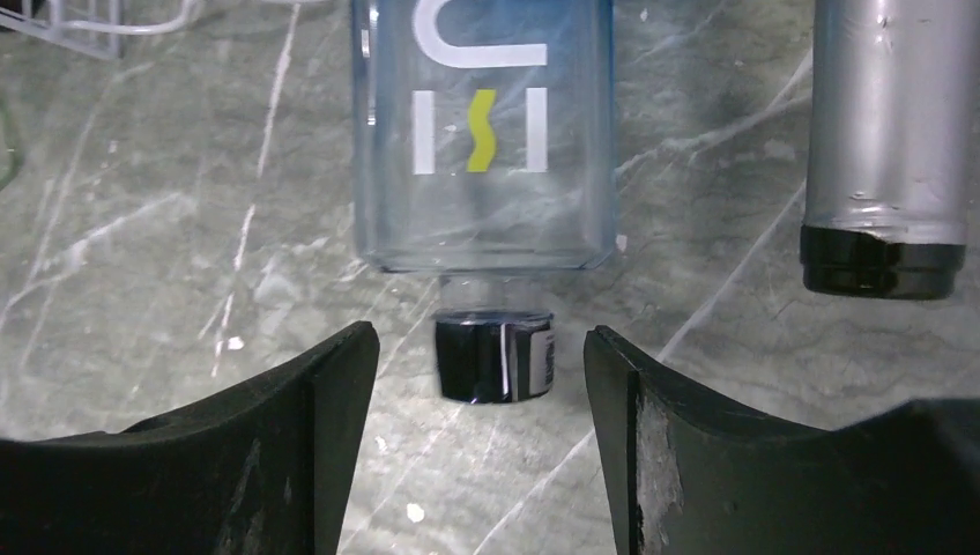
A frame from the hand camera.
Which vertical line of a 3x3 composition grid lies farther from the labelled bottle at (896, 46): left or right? left
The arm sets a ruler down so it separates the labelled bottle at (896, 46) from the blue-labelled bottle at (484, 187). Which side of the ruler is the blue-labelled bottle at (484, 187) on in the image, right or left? left
